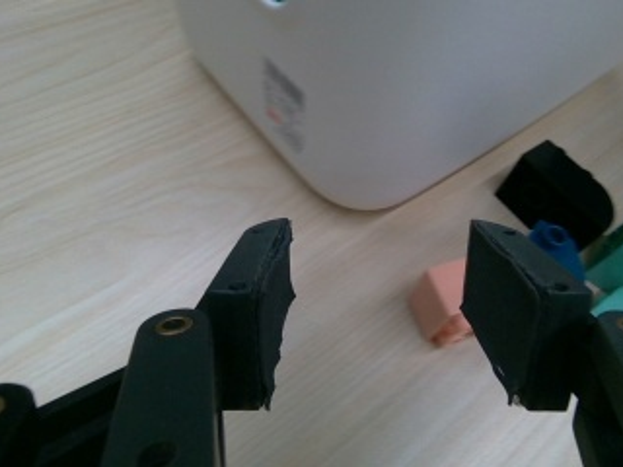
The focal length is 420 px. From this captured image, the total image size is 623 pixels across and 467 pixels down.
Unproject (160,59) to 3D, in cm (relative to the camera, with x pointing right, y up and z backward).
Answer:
(-8.6, 10.0, -24.9)

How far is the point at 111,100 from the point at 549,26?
0.208 meters

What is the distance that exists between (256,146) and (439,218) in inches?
3.88

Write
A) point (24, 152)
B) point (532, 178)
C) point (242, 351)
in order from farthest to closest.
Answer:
point (24, 152) > point (532, 178) > point (242, 351)

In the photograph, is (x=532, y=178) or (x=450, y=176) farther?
(x=450, y=176)

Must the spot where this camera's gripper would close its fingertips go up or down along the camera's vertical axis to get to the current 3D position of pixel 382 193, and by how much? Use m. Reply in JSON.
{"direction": "up", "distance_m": 0.024}

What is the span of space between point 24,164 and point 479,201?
0.219 m

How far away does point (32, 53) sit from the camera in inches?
9.69

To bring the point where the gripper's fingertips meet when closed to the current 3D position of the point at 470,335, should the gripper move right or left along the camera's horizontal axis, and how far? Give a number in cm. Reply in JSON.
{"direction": "right", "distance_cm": 4.8}

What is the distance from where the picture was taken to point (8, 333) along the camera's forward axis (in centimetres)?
16.7

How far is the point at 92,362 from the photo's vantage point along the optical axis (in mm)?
162

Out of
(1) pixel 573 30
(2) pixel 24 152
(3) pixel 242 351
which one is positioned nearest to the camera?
(3) pixel 242 351

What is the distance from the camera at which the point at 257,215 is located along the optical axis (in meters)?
0.197

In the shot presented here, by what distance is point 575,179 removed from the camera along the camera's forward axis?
0.578 feet

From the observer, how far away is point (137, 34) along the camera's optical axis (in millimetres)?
259

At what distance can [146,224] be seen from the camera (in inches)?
7.60

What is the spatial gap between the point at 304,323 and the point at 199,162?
9.7 centimetres

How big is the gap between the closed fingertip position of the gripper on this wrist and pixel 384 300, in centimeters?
7.0

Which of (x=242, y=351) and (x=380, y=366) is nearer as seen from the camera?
(x=242, y=351)

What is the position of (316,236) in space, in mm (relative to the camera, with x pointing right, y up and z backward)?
(3, -1, -193)

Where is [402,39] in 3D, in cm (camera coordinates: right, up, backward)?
(2.5, 5.4, -11.5)

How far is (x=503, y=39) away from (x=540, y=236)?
0.252ft

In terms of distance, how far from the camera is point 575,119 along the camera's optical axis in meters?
0.240

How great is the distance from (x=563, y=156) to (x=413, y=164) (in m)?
0.077

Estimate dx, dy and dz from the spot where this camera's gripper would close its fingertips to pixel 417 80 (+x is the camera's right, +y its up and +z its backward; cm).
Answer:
(1.4, 5.4, -1.5)

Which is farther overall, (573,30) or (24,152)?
(24,152)

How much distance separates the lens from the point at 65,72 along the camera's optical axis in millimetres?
239
